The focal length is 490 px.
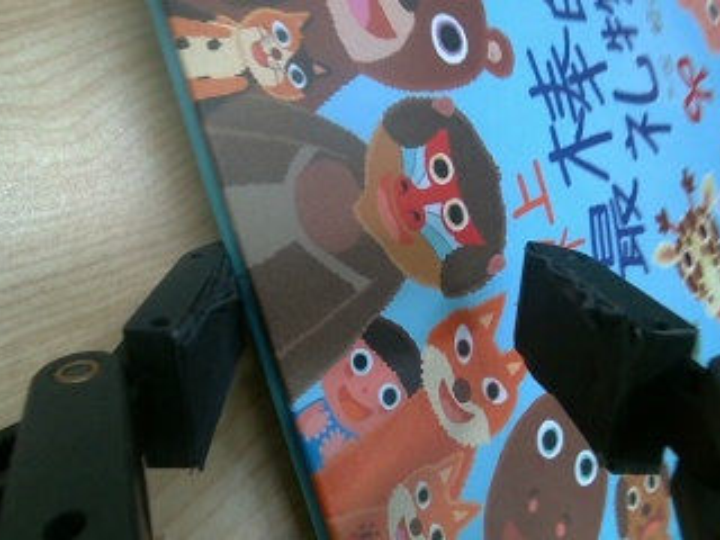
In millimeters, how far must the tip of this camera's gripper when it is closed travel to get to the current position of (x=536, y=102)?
62

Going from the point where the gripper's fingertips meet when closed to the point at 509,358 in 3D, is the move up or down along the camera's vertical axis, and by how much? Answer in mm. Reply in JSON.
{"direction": "down", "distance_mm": 18}

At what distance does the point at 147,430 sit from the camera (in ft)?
0.213

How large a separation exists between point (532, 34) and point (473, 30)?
23 mm

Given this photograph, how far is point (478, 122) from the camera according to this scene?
112mm

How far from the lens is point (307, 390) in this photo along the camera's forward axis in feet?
0.280

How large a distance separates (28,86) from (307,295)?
0.219 feet

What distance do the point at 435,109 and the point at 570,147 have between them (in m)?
0.049

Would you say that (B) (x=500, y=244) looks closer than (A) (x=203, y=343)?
No

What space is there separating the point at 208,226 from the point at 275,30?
4.2cm

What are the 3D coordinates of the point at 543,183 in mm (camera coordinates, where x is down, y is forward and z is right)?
(-22, 124, 46)

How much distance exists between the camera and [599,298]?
0.249 feet

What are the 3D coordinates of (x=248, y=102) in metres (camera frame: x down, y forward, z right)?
(-0.030, 0.086, -0.020)

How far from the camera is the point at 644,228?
0.159 m

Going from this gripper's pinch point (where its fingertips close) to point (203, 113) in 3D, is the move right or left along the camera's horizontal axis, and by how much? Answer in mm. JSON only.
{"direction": "left", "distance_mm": 30}

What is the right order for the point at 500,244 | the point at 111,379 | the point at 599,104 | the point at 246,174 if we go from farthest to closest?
the point at 599,104, the point at 500,244, the point at 246,174, the point at 111,379

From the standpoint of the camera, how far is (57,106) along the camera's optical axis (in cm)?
9.1

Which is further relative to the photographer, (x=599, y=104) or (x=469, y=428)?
(x=599, y=104)

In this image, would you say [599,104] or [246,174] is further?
[599,104]

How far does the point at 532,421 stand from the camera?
0.361 ft

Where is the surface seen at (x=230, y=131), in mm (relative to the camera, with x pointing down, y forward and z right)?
(-24, 84, -23)

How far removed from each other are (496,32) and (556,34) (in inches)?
1.03

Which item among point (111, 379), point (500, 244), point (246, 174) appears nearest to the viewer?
point (111, 379)

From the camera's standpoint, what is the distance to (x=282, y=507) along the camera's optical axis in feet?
0.353

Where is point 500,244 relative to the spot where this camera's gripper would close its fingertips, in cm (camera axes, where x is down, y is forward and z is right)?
(-0.8, 0.0, 2.8)

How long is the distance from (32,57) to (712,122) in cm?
21.4

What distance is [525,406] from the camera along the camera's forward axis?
11.0 centimetres
